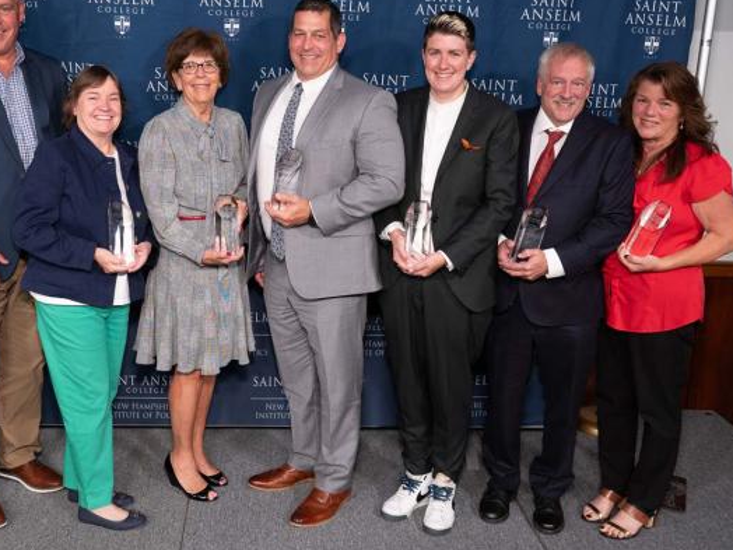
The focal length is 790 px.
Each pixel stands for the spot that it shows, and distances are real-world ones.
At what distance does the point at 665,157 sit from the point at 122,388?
2323mm

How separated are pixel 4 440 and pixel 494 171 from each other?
2035mm

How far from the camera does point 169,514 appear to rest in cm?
276

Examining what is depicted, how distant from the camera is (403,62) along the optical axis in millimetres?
3189

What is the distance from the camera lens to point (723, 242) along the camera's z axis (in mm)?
2575

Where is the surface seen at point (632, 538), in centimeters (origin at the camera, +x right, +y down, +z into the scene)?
(90, 89, 284)

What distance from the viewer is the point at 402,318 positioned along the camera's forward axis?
2.69 meters

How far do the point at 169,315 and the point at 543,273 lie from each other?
1.23 meters

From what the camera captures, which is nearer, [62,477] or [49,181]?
[49,181]

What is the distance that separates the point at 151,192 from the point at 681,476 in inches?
91.9

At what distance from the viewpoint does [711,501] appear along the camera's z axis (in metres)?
3.12

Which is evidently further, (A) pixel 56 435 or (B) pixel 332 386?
(A) pixel 56 435

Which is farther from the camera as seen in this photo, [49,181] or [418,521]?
[418,521]

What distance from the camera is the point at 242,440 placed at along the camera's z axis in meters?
3.35

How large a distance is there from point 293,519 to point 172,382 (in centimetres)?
62

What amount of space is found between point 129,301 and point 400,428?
1064mm

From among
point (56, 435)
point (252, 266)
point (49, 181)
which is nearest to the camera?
point (49, 181)

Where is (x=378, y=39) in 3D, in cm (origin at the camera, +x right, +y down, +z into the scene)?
(5, -95, 316)

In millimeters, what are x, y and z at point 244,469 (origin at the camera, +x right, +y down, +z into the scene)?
(-483, 757, 3101)

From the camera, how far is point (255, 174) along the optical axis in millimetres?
2670

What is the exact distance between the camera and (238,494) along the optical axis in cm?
291

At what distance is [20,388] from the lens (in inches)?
112

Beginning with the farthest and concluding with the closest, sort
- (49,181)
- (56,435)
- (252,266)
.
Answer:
(56,435), (252,266), (49,181)
